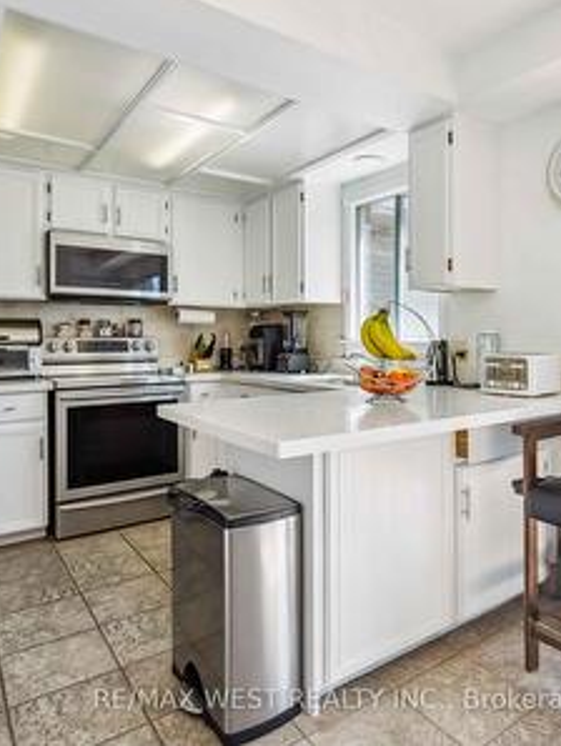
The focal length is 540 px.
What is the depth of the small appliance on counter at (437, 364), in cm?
287.5
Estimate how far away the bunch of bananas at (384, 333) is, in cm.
228.6
